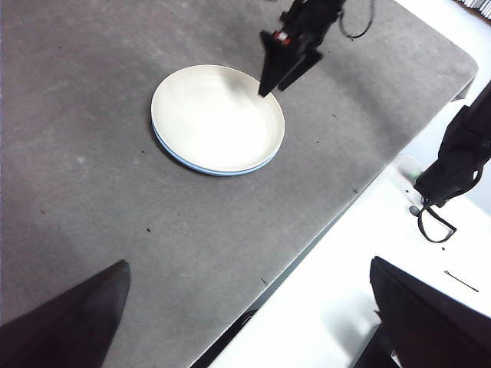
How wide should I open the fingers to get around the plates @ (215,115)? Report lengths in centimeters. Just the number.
20.6
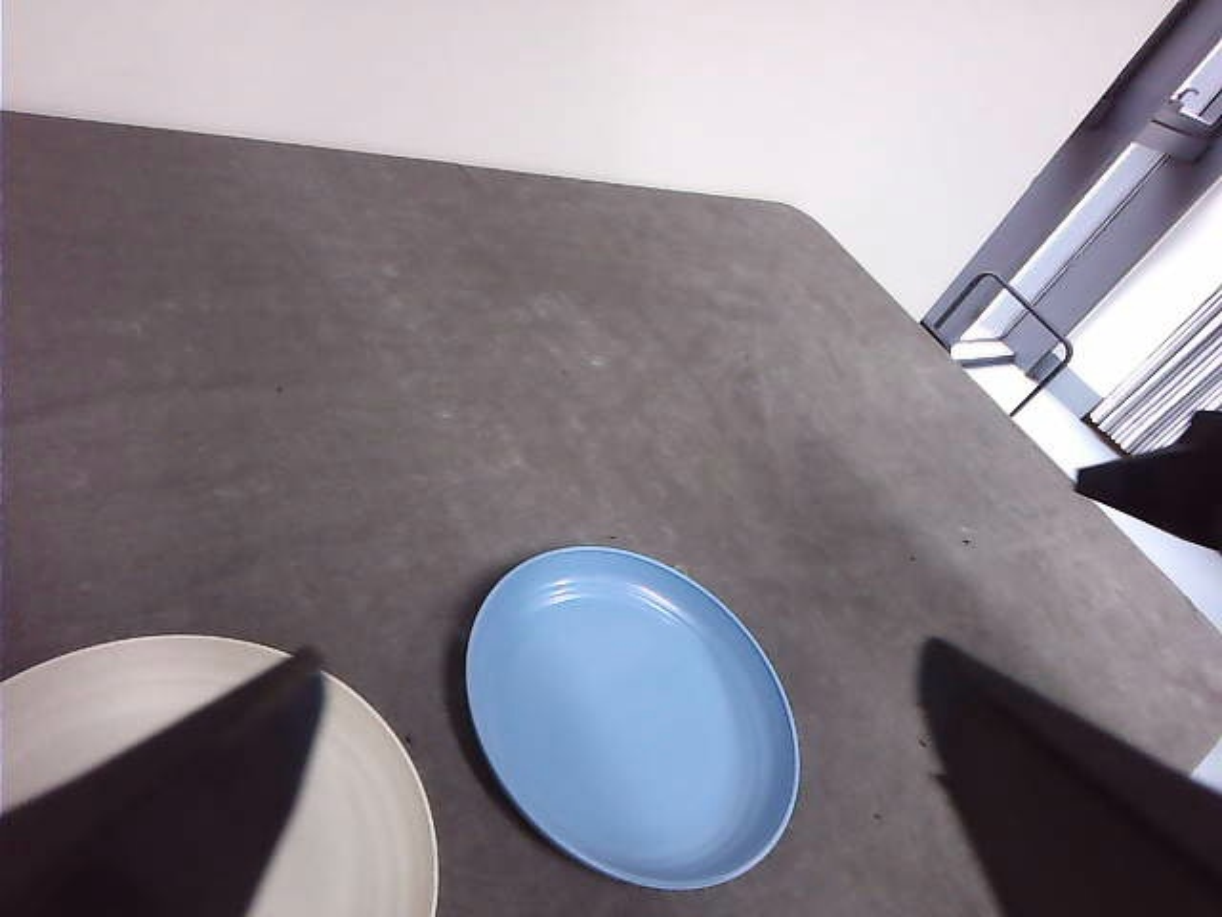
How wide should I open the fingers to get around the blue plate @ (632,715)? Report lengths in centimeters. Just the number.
19.7
